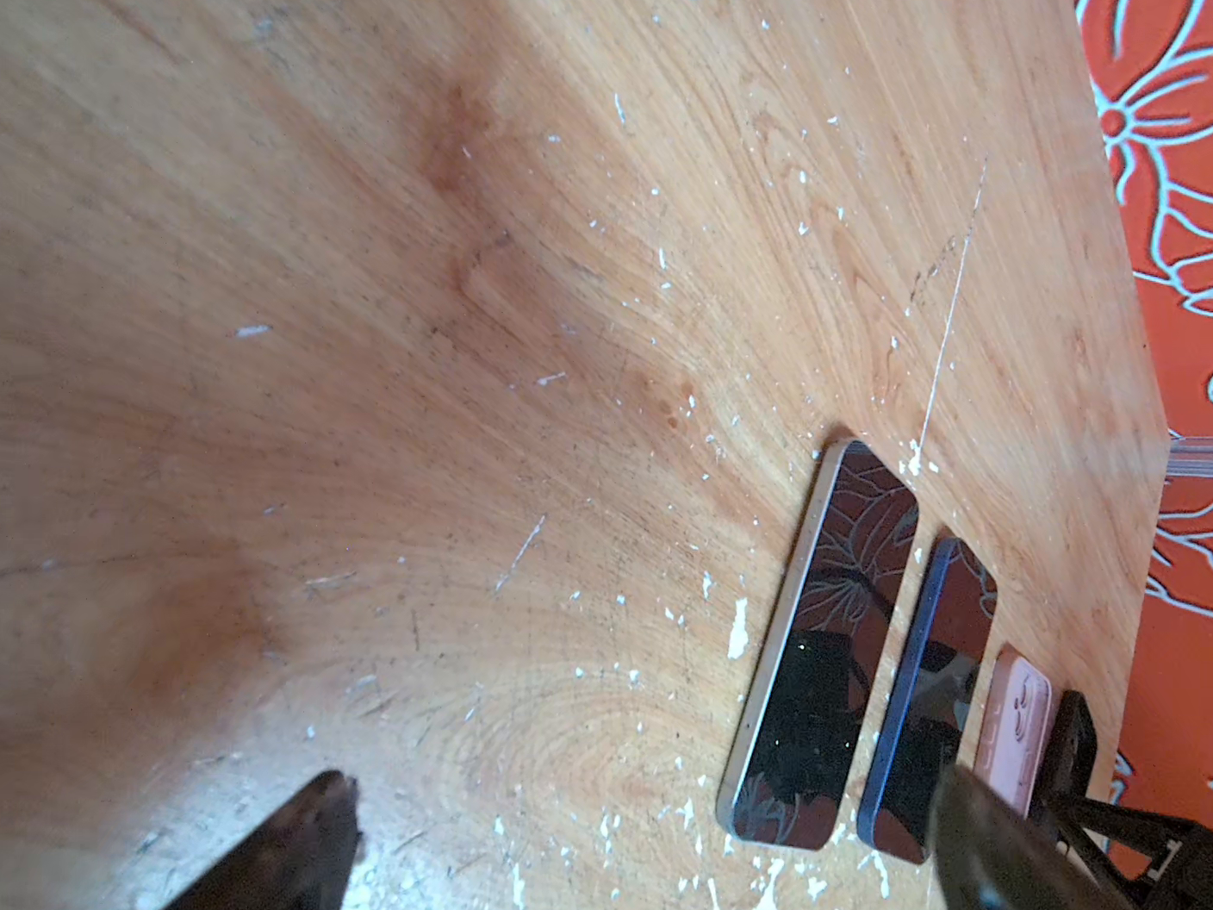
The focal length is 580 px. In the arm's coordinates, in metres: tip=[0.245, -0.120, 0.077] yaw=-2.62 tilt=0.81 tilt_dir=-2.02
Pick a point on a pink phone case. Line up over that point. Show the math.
Pink phone case: at (1020, 691)
Going straight down, the gripper lands at: (466, 683)
Gap right in the picture ≈ 0.379 m
Gap up in the picture ≈ -0.100 m
Picture right, in the arm's axes = (cos(yaw), sin(yaw)) = (cos(-2.62), sin(-2.62)) = (-0.867, -0.498)
Picture up, in the arm's axes = (-sin(yaw), cos(yaw)) = (0.498, -0.867)
Move = gap right · picture right + gap up · picture up = 0.379 · (-0.867, -0.498) + (-0.100) · (0.498, -0.867) = (-0.378, -0.102) m
New position = tip + move = (0.245, -0.120) + (-0.378, -0.102) = (-0.133, -0.222) m
Distance to move = √((-0.378)² + (-0.102)²) = 0.392 m
Lined up before the move (within 0.02 m)? 0.392 ≥ 0.02, so no
